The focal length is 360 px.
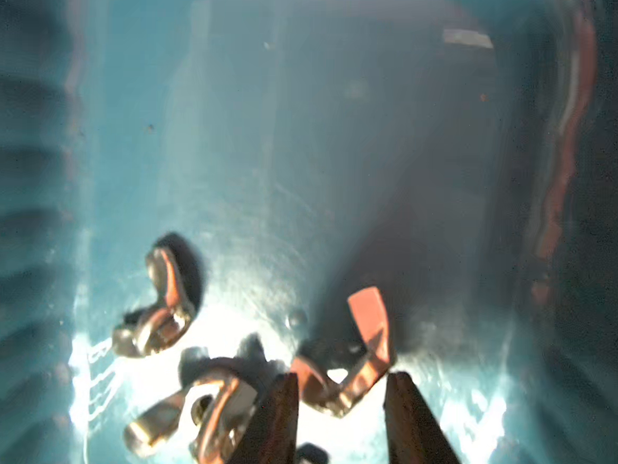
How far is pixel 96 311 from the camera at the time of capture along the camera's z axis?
119 mm

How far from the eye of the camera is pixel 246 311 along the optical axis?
116mm

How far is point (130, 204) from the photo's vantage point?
11.0cm

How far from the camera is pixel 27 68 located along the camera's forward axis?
0.296 feet

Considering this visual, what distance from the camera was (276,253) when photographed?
111mm

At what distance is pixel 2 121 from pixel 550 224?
0.14 meters

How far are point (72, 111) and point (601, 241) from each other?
5.64 inches

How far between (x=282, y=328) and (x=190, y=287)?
3.1cm

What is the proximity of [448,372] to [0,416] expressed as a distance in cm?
12.8

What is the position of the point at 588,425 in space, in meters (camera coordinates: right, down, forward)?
(0.068, 0.044, 0.086)

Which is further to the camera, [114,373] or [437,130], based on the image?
[114,373]

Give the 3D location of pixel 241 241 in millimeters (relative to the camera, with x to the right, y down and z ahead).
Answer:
(-20, 2, 111)

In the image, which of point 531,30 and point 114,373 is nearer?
point 531,30

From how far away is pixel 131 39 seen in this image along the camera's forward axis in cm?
9.7

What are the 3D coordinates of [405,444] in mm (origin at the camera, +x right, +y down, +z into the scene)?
(20, 40, 77)

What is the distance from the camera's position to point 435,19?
9.2 centimetres

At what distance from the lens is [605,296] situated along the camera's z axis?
0.08 metres

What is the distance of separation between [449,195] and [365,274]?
0.03 m

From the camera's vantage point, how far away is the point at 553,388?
98 millimetres

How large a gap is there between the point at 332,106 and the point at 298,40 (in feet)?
0.06

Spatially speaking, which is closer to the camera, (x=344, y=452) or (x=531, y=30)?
(x=531, y=30)
